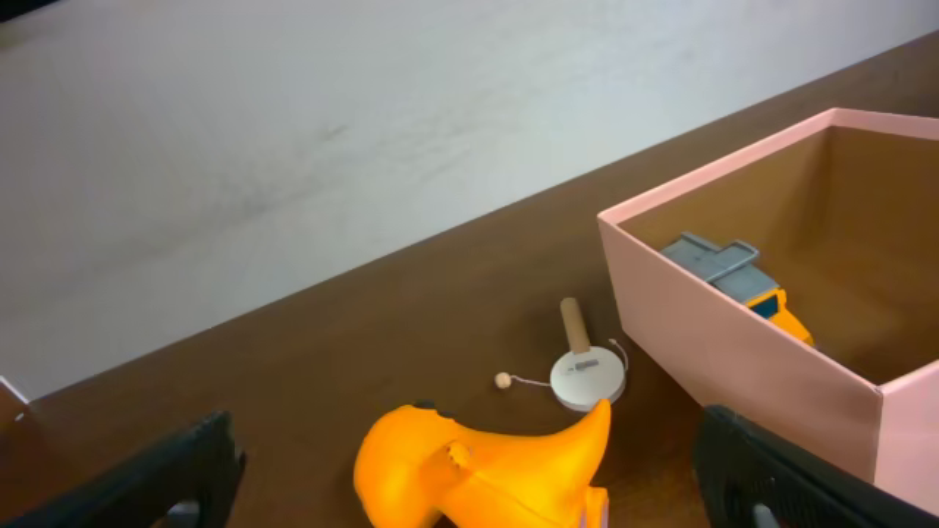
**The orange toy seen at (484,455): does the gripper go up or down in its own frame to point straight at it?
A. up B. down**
B

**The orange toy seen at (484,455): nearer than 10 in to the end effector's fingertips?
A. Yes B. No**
A

